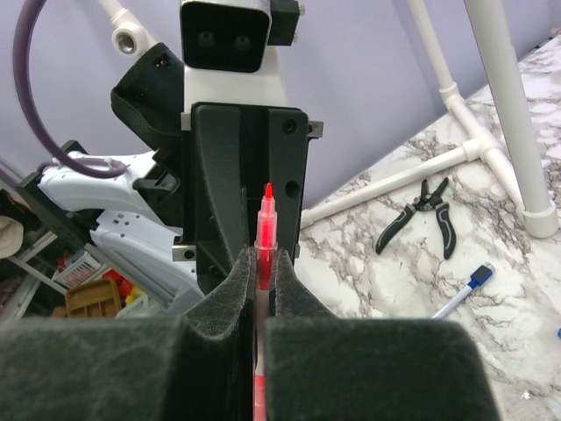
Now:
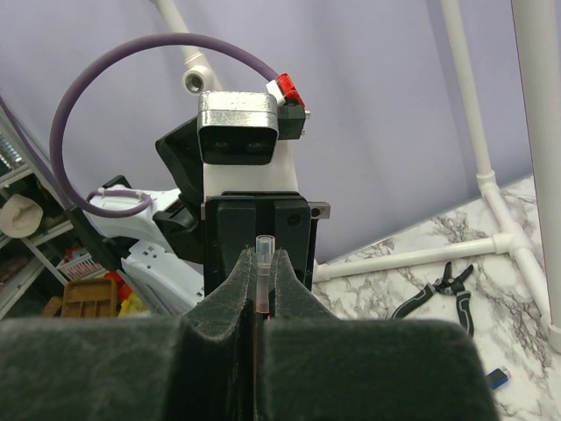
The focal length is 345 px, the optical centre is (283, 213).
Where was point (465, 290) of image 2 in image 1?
[443, 202]
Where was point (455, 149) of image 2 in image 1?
[414, 68]
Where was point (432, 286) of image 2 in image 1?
[411, 206]
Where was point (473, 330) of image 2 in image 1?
[455, 237]
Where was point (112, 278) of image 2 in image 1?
[110, 277]
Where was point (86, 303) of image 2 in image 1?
[89, 306]
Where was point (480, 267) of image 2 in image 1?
[455, 178]
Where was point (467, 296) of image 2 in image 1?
[446, 207]
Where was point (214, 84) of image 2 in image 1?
[148, 40]
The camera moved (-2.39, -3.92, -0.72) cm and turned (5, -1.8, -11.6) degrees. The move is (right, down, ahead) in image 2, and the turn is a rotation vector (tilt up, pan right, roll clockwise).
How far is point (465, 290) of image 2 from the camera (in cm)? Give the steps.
Same point in image 1: (443, 202)
Lens distortion: small
Without the rotation = (443, 202) rotated by (-5, 1.8, 11.6) degrees = (453, 266)
Parallax in y = 266 - 290 = -24 px
Pixels from centre = 266 - 213 = 53 px
Depth = (focal length * move down - pixels from centre * move ahead) / parallax = (345 * (-3.92) - 53 * (-0.72)) / (-24) = (-1352.4 - (-38.16)) / (-24) = -1314.24 / (-24) = 54.8 cm
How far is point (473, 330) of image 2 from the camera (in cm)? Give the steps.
Same point in image 1: (455, 237)
Lens distortion: small
Without the rotation = (455, 237) rotated by (-5, 1.8, 11.6) degrees = (460, 304)
Parallax in y = 304 - 330 = -26 px
Pixels from centre = 304 - 213 = 91 px
Depth = (focal length * move down - pixels from centre * move ahead) / parallax = (345 * (-3.92) - 91 * (-0.72)) / (-26) = (-1352.4 - (-65.52)) / (-26) = -1286.88 / (-26) = 49.5 cm
